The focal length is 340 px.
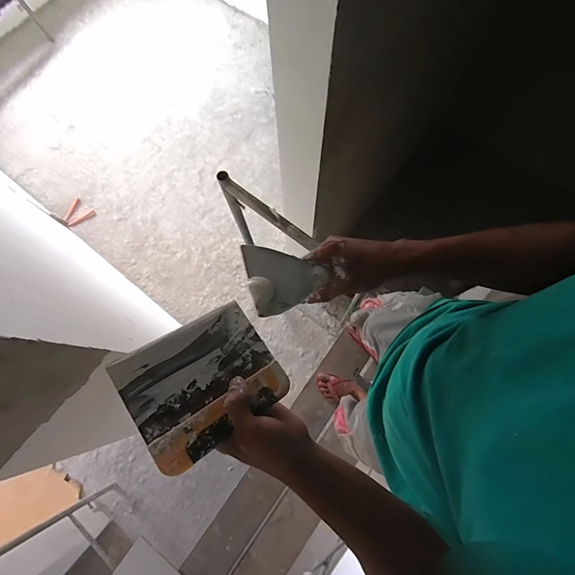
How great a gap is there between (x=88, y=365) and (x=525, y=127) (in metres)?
1.431

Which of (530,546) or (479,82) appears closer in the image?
(530,546)

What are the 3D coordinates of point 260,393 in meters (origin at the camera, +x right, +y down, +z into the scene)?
(-0.028, 0.109, 0.352)

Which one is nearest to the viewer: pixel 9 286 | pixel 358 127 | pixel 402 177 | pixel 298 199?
pixel 9 286

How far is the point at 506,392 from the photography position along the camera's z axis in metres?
0.279

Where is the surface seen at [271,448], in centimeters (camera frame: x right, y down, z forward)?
(-1.5, 15.0, 32.1)

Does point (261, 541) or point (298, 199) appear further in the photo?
point (298, 199)

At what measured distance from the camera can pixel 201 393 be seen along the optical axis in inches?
13.44

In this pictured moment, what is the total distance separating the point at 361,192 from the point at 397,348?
117.1 cm

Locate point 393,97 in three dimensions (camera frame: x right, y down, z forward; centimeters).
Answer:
(33.3, -59.9, 108.2)

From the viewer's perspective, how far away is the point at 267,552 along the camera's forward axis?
128.1 cm

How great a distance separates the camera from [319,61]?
97.4 centimetres

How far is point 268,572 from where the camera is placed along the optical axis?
1.247 meters

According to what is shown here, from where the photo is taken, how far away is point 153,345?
13.69 inches

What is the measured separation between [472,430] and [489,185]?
135.4cm

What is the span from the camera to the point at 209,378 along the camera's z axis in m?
0.350

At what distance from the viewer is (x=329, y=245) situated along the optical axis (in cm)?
41.0

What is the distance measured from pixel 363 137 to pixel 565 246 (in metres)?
1.047

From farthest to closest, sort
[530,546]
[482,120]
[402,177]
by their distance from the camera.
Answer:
[402,177] > [482,120] > [530,546]

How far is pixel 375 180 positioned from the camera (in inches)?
59.61

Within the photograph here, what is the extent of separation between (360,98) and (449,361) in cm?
101.6

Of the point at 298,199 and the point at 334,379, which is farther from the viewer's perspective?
the point at 298,199

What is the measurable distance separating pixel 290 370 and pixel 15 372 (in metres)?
2.192
